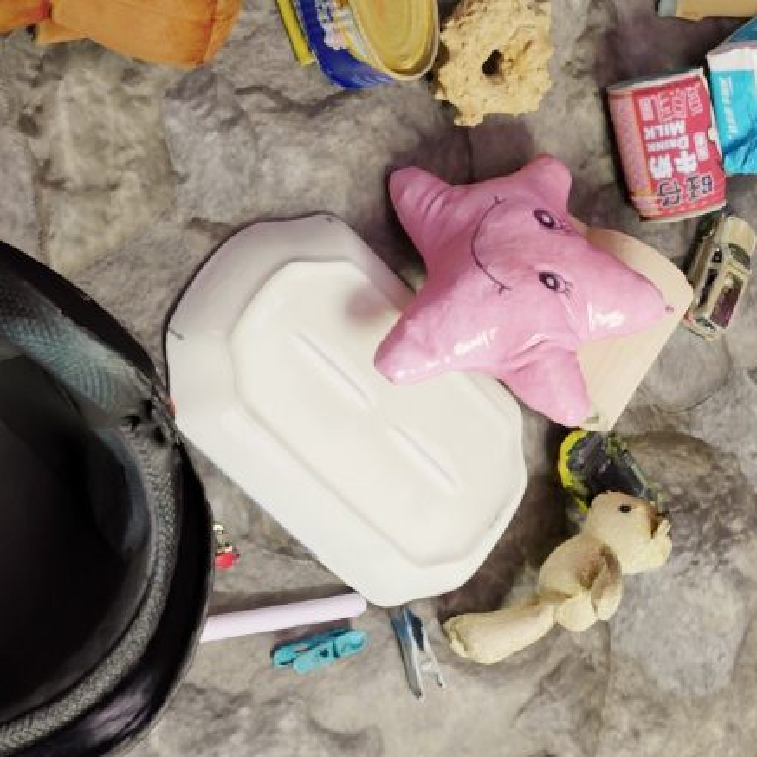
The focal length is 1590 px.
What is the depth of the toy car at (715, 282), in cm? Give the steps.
Opposite edges: (739, 216), (692, 330)
True span ≈ 8.6 cm
Span in the image = √((739 − 692)² + (330 − 216)²) = 123 px
Distance from the camera = focal length × true span / span in the image = 1590 × 8.6 / 123 = 111.2 cm
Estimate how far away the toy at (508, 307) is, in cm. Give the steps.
Opposite edges: (404, 311), (680, 309)
True span ≈ 16.4 cm
Span in the image = √((680 − 404)² + (311 − 309)²) = 276 px
Distance from the camera = focal length × true span / span in the image = 1590 × 16.4 / 276 = 94.5 cm
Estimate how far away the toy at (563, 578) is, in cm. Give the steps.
Opposite edges: (470, 662), (655, 508)
True span ≈ 15.0 cm
Span in the image = √((655 − 470)² + (662 − 508)²) = 241 px
Distance from the camera = focal length × true span / span in the image = 1590 × 15.0 / 241 = 99.0 cm
